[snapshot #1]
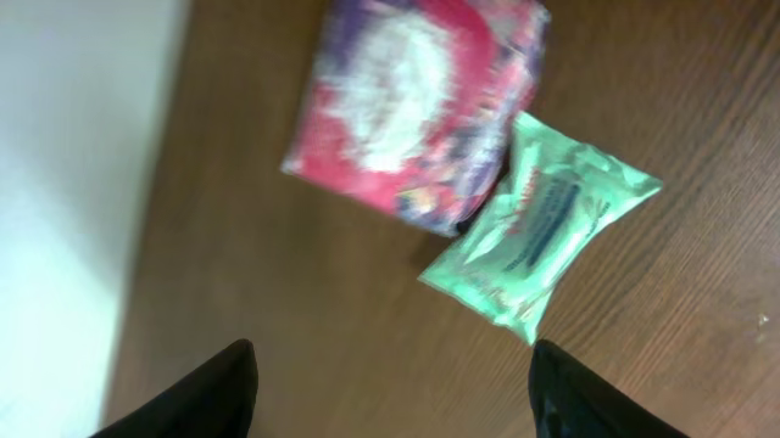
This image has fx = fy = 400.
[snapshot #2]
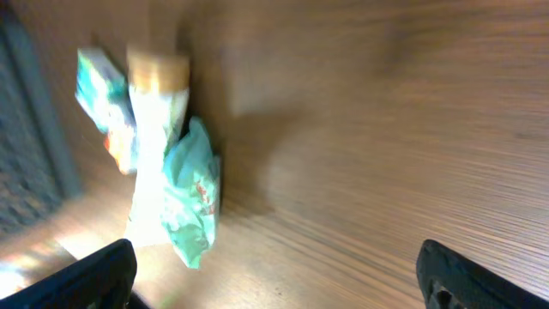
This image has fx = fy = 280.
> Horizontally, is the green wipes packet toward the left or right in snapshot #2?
left
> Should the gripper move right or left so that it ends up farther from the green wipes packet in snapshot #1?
left
